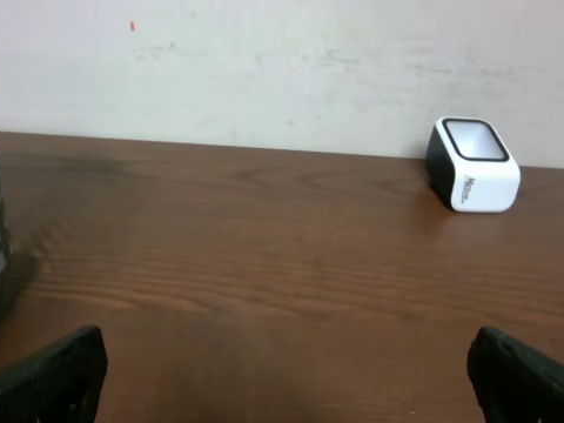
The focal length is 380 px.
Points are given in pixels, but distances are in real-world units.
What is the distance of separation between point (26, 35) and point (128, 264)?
39.9 centimetres

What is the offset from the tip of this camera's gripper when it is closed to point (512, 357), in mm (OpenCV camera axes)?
(46, -5, -20)

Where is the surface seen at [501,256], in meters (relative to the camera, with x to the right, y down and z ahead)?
(0.238, 0.049, 0.409)

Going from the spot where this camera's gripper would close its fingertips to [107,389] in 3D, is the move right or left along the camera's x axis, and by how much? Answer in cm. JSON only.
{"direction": "left", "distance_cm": 11.7}

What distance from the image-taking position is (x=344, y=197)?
493 mm

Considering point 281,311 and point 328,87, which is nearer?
point 281,311

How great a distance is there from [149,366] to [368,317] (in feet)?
0.580

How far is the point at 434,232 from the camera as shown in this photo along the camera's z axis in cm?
44.0

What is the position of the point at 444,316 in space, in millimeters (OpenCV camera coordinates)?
(142, 92, 329)

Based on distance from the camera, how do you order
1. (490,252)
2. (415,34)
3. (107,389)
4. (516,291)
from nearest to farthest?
1. (107,389)
2. (516,291)
3. (490,252)
4. (415,34)

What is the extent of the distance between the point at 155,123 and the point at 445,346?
0.502 m

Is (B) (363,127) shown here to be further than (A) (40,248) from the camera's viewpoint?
Yes

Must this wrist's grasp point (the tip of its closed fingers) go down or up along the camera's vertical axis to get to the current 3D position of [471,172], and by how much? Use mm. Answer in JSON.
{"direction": "up", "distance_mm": 81}

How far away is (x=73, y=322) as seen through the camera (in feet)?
0.982

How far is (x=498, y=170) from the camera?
45.8 centimetres

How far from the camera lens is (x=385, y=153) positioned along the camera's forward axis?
61.7 centimetres

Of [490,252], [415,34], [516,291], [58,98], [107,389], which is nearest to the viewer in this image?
[107,389]

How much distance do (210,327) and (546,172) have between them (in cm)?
59.6

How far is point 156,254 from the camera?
374mm

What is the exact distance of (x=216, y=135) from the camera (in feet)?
1.976

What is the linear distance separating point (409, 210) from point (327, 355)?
0.250 meters

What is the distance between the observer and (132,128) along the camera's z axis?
0.598 m

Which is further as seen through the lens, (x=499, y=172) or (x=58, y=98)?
(x=58, y=98)

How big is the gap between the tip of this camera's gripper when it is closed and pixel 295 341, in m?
0.215

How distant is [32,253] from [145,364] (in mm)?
182

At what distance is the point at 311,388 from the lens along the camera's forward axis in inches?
10.45

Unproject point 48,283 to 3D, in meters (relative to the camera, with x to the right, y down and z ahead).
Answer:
(-0.203, 0.063, 0.332)
